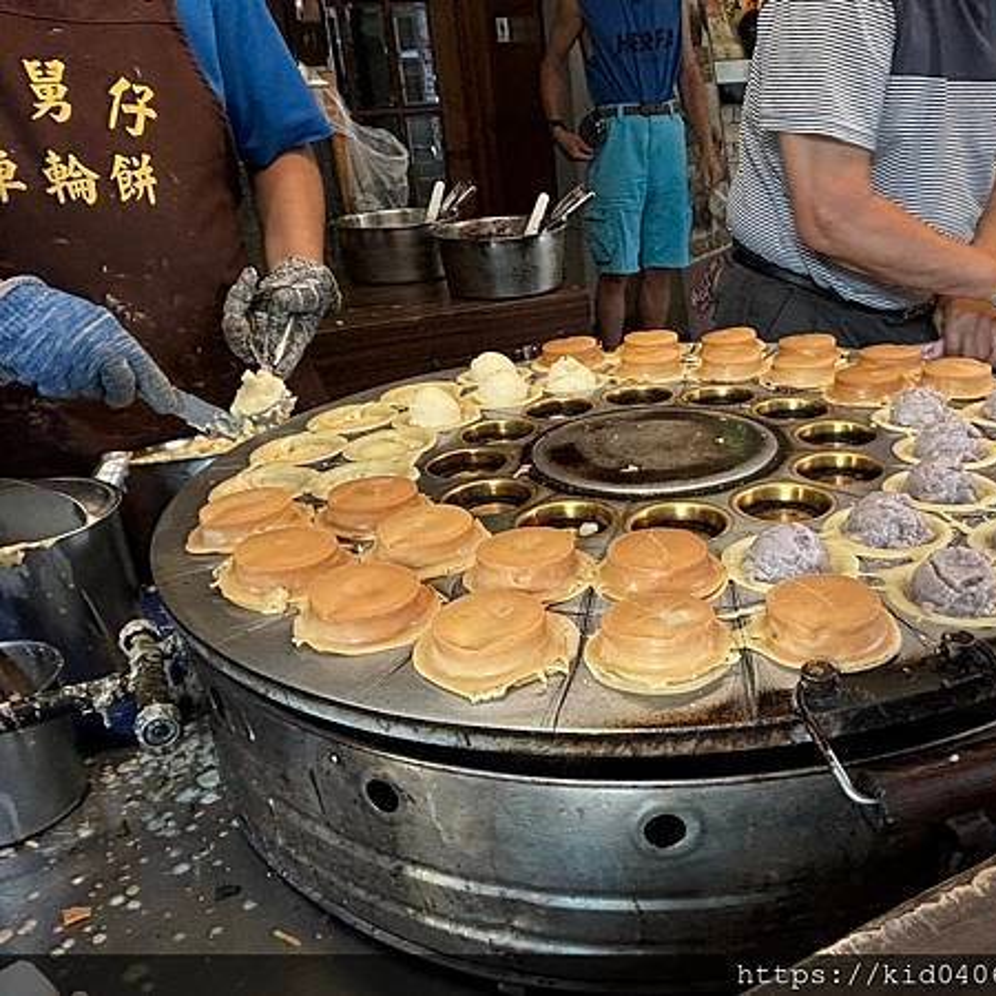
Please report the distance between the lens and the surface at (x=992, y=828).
~82.9 centimetres.

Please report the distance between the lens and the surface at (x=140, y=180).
~156.6 centimetres.

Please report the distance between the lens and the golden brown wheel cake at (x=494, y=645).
~87.4 centimetres.

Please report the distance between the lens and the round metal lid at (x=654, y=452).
~115.1 centimetres.

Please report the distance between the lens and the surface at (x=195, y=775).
~107.5 centimetres.

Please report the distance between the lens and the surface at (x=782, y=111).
~148.6 centimetres.

